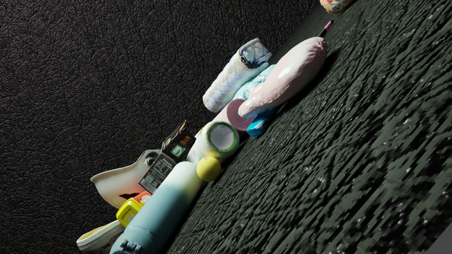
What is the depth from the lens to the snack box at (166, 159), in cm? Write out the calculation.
Edges: (190, 133), (141, 186)
True size across the view ≈ 15.0 cm
Size in the image = sqrt((190 - 141)^2 + (186 - 133)^2) = 72 px
Focal length ≈ 320 px
Depth = focal length * true size / size in the image = 320 * 15.0 / 72 = 66.7 cm
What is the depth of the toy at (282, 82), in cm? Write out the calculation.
Edges: (241, 117), (324, 40)
True size across the view ≈ 17.0 cm
Size in the image = sqrt((324 - 241)^2 + (117 - 40)^2) = 113 px
Depth = focal length * true size / size in the image = 320 * 17.0 / 113 = 48.1 cm
